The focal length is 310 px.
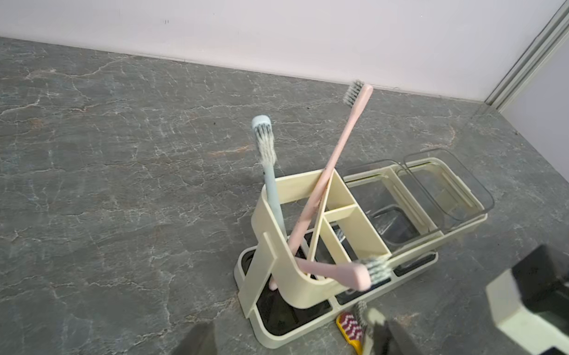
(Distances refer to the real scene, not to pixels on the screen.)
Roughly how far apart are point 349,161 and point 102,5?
41.3 centimetres

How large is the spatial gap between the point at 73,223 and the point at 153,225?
0.216ft

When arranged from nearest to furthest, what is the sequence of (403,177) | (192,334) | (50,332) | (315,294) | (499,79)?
(192,334) → (315,294) → (50,332) → (403,177) → (499,79)

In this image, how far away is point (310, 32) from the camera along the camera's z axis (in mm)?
547

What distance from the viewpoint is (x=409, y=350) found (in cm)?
8.2

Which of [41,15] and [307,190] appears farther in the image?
[41,15]

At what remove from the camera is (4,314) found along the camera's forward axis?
231 millimetres

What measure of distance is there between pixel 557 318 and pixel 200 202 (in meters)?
0.291

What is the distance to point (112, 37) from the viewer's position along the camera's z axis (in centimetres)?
47.4

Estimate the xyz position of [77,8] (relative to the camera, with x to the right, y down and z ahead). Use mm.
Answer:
(-292, -225, 437)

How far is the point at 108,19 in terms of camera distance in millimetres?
456

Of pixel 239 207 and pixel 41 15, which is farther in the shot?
pixel 41 15

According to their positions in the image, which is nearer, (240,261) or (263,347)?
(263,347)

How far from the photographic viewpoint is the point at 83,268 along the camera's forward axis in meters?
0.264

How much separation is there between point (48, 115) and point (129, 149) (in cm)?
9.7

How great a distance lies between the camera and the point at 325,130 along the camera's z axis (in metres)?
0.485

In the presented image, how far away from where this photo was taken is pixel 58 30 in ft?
1.478

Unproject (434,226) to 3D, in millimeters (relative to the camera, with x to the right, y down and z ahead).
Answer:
(131, 40, 271)

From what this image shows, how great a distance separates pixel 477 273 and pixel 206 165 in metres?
0.353

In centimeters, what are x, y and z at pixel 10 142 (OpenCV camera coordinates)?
(-27.5, -3.3, 31.7)

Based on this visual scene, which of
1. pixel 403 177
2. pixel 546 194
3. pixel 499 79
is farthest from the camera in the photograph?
pixel 499 79

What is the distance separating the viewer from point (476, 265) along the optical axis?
394 millimetres

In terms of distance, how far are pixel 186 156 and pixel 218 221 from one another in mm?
92
